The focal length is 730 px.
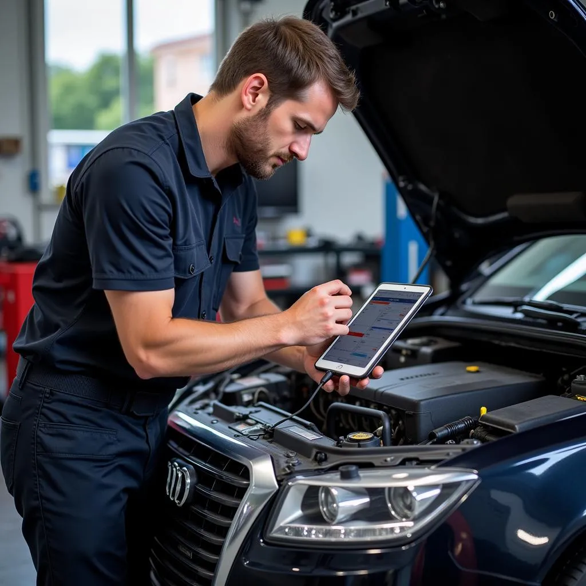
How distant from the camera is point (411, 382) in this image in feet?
5.85

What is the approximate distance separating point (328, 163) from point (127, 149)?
6.58 meters

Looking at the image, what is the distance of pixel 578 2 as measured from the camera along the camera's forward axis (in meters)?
1.46

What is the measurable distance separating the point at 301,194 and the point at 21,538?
5608 mm

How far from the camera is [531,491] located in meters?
1.27

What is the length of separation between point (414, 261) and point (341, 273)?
7.28ft

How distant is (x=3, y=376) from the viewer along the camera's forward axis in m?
5.47

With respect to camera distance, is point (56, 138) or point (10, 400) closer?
point (10, 400)

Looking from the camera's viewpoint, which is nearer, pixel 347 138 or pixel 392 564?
pixel 392 564

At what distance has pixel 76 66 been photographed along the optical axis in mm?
6832

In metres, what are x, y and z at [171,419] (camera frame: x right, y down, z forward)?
(-0.30, 0.31, 1.81)

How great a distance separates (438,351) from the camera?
6.94 feet

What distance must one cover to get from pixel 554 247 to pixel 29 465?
1.82m

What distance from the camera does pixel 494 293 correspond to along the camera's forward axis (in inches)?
98.0

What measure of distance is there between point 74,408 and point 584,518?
101cm

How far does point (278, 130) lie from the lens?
1.54 metres

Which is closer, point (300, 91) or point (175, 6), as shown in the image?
point (300, 91)

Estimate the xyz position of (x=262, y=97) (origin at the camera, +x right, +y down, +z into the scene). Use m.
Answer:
(-0.06, -0.40, 1.51)

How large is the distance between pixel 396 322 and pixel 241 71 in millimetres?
631

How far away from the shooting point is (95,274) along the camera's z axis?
4.48ft

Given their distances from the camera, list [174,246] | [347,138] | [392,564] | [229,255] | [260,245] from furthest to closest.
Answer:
[347,138], [260,245], [229,255], [174,246], [392,564]

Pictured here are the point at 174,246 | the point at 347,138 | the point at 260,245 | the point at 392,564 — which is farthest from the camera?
the point at 347,138

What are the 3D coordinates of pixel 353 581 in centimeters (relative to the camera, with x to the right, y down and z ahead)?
(10, 47, 119)
